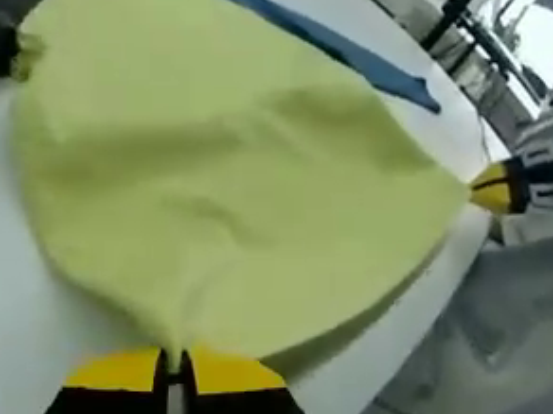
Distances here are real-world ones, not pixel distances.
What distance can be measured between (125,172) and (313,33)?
377mm

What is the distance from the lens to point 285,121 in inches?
11.33

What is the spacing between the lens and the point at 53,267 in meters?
0.155

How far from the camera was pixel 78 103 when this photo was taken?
0.202 metres

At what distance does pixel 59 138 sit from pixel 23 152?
0.82 inches

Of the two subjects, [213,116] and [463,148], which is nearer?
[213,116]

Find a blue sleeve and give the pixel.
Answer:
(315,38)

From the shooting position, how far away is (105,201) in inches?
6.99

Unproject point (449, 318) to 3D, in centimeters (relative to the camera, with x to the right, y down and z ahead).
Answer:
(16.0, 9.9, 32.8)

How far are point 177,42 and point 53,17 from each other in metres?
0.103

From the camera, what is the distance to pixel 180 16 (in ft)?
1.087

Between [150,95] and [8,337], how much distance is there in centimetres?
17.2

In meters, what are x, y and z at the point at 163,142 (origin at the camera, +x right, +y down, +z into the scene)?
(-0.061, -0.035, 0.209)

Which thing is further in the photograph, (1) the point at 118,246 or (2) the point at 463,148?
(2) the point at 463,148

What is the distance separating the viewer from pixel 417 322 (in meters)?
0.278

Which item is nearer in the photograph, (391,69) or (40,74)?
(40,74)

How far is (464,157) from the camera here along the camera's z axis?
0.548m

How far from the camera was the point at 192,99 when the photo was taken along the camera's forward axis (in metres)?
0.252
